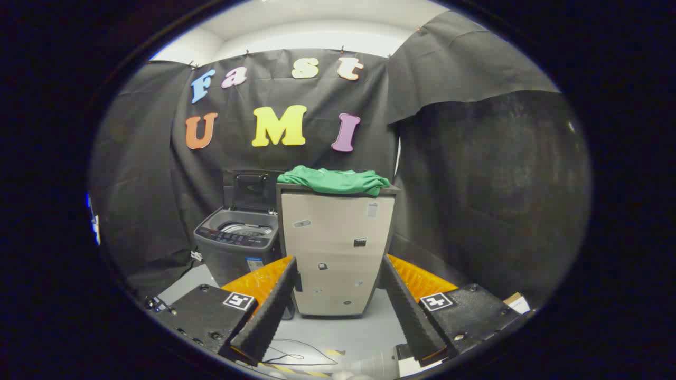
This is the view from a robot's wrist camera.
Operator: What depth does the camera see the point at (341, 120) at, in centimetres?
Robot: Approximately 102.4 cm
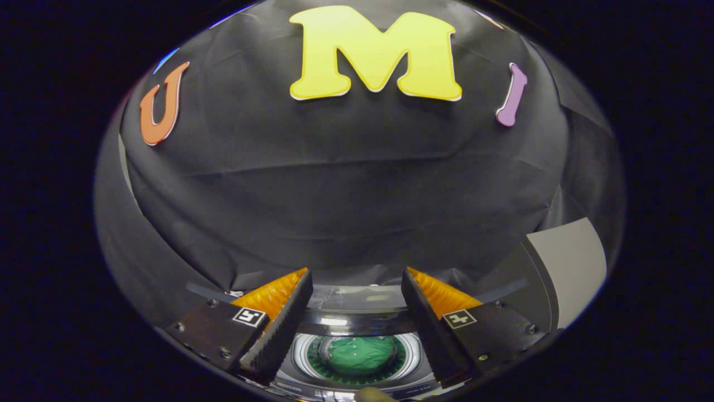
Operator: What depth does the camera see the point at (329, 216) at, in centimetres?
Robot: Approximately 51.6 cm
